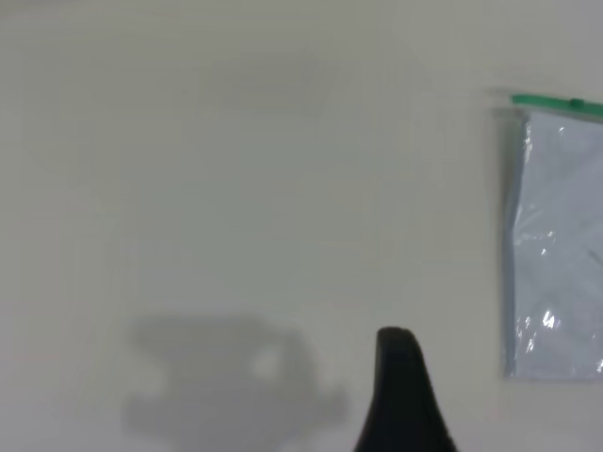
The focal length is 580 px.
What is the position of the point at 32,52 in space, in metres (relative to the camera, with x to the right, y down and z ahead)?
(-0.212, -0.139, 0.449)

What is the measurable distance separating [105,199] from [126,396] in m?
0.144

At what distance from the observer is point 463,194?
466 millimetres

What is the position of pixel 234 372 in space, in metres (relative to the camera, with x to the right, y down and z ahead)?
(-0.053, 0.101, 0.416)

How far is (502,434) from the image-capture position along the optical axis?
42.9 centimetres

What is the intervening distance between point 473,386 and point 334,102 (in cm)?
24.6

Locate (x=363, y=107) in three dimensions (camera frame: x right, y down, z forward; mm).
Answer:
(45, -102, 470)

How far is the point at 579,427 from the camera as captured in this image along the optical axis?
0.436m

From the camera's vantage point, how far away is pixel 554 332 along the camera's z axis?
0.449 meters

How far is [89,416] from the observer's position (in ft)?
1.308

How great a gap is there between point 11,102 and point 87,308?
0.552 ft

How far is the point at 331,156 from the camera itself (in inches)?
18.09

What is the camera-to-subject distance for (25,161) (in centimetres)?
43.2

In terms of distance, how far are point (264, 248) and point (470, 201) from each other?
17.0 centimetres

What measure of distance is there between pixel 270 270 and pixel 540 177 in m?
0.230

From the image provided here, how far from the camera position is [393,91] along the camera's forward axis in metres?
0.476

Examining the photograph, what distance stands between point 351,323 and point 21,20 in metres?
0.347

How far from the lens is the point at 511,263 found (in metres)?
0.456
